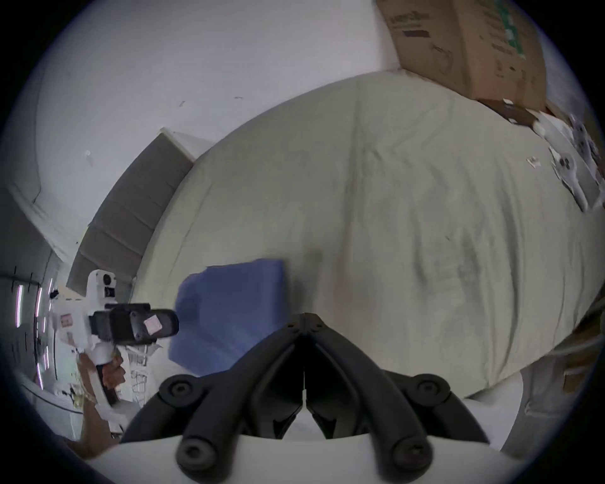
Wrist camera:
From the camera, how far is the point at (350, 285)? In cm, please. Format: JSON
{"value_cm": 20}
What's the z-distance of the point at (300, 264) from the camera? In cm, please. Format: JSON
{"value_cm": 24}
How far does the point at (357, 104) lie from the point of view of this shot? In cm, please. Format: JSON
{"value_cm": 43}
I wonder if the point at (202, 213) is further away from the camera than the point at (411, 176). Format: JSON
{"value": true}
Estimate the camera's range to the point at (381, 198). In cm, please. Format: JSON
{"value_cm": 24}
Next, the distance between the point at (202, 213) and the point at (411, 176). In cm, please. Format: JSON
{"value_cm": 53}
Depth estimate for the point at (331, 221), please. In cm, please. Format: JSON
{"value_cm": 26}
